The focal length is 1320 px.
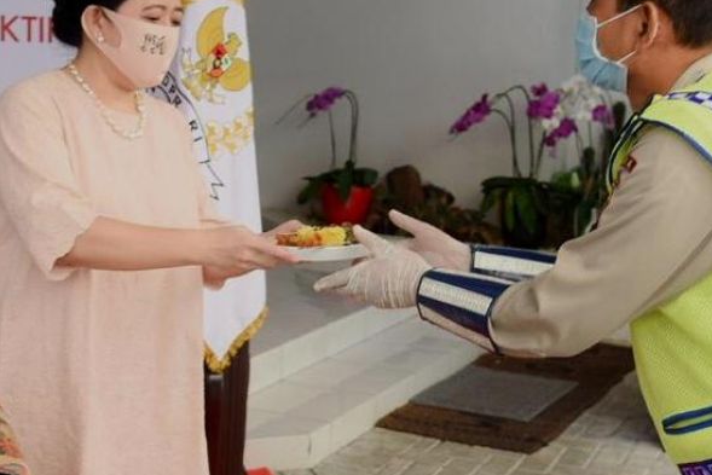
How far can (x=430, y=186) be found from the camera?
8.32 meters

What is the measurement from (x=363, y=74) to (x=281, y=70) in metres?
0.58

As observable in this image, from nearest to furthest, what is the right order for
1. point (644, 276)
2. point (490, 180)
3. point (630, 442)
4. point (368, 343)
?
point (644, 276) → point (630, 442) → point (368, 343) → point (490, 180)

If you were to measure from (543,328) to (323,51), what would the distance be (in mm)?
6836

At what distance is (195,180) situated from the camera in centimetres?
253

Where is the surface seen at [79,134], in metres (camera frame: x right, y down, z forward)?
(-0.48, -0.18, 2.29)

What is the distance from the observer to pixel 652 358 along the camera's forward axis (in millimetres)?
1930

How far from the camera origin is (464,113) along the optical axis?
829 centimetres

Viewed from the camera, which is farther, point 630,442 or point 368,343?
point 368,343

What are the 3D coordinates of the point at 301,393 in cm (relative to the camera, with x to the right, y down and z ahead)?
(-23, 65, 546)

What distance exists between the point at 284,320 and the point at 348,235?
353 centimetres

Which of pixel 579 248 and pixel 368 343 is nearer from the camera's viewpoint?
pixel 579 248

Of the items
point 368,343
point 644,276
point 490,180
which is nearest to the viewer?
point 644,276

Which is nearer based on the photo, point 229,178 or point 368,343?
point 229,178

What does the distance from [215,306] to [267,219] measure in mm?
4865

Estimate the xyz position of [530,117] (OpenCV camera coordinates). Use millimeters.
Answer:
(1014, -698, 7890)

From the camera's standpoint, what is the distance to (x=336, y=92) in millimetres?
8227

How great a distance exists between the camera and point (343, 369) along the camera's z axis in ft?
19.5

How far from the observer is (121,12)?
2.35 m

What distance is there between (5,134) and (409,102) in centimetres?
635

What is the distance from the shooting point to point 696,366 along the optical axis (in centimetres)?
186

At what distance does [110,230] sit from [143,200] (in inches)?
7.3

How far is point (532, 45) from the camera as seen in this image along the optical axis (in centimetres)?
812
